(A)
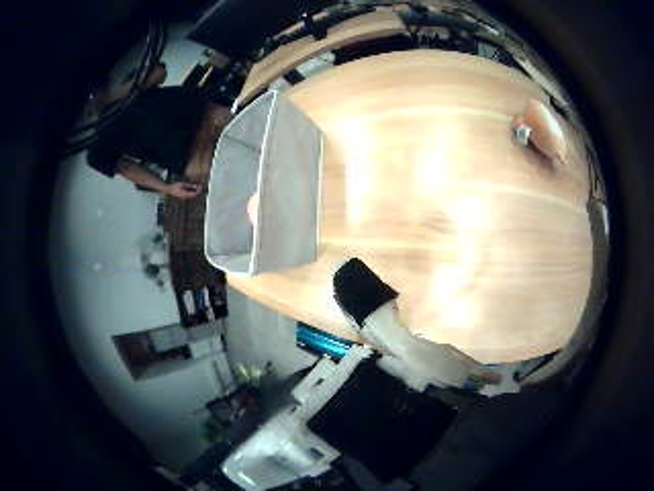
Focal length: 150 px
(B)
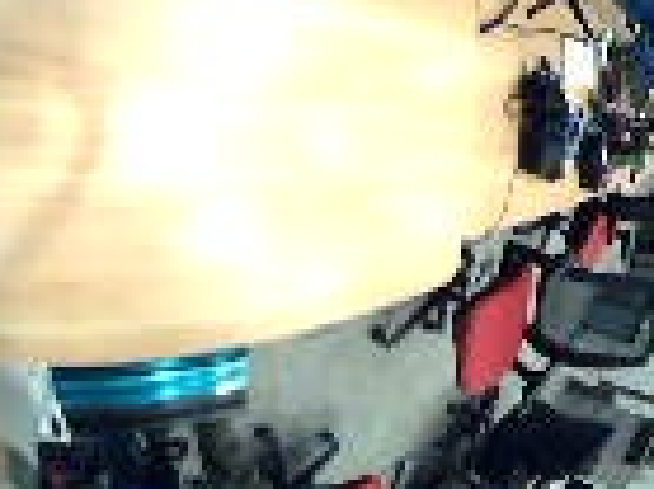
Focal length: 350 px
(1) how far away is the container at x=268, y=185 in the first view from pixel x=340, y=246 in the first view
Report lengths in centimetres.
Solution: 17.9 centimeters
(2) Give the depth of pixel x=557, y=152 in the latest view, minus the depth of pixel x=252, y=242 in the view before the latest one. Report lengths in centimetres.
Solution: 19.7 centimeters
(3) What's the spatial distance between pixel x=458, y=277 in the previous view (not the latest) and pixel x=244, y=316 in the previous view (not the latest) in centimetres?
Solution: 239.0 centimeters
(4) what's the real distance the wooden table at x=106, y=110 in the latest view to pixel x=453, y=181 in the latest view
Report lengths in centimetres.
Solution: 41.0 centimeters
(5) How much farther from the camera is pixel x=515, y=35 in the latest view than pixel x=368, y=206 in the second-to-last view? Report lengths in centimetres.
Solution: 25.1 centimeters
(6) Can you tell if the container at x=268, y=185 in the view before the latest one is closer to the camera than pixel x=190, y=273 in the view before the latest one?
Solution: yes
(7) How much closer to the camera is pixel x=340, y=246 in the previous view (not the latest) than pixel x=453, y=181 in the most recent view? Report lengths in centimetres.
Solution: 14.7 centimeters
